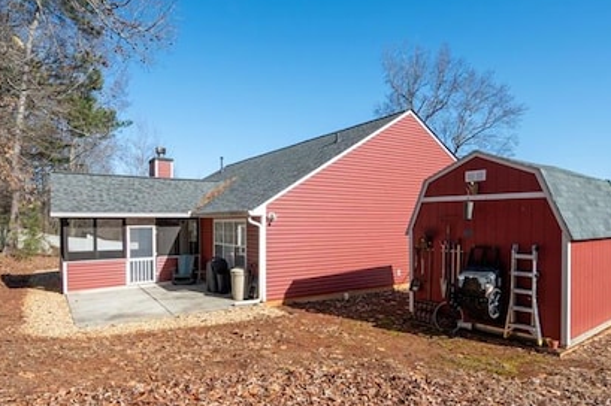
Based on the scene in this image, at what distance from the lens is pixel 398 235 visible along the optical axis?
562 inches

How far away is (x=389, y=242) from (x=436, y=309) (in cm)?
505

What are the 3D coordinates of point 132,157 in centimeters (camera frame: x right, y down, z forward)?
(-1441, -371, 3463)

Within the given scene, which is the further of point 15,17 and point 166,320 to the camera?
point 166,320

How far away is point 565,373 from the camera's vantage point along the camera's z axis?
628cm

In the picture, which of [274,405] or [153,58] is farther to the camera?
[153,58]

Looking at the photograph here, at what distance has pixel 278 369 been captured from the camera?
243 inches

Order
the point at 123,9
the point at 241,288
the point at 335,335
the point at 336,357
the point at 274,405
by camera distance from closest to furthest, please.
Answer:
1. the point at 274,405
2. the point at 123,9
3. the point at 336,357
4. the point at 335,335
5. the point at 241,288

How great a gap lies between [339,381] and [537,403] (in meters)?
2.46

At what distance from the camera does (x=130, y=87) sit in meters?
20.7

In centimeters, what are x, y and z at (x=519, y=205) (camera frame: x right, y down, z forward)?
(415, 7, 824)

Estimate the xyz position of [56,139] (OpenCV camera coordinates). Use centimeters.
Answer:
(-1185, -297, 1975)

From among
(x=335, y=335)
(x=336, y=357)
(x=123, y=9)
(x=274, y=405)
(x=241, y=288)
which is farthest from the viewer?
(x=241, y=288)

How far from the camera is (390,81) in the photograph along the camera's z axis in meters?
30.1

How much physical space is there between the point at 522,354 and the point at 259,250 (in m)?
6.79

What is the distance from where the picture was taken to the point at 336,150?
538 inches

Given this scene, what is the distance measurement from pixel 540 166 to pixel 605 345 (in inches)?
141

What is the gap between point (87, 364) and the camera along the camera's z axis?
6233mm

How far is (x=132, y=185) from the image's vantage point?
1565 cm

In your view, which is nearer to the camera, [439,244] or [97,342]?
[97,342]

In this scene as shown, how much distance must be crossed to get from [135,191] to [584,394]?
46.8ft

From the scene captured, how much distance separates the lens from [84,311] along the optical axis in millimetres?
10372

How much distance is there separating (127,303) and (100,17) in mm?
8018
